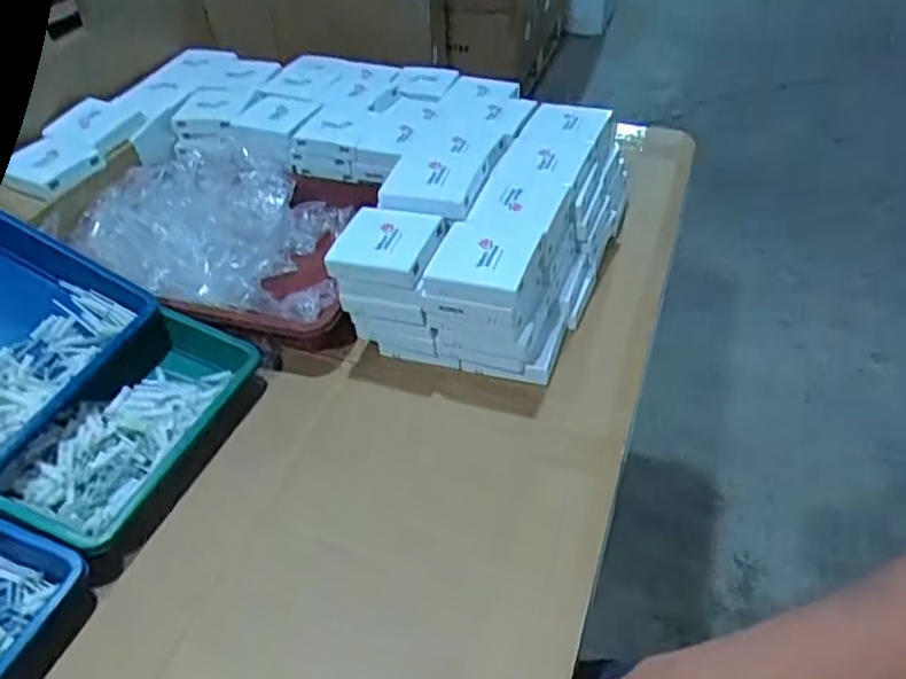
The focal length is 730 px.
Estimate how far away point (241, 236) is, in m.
0.776
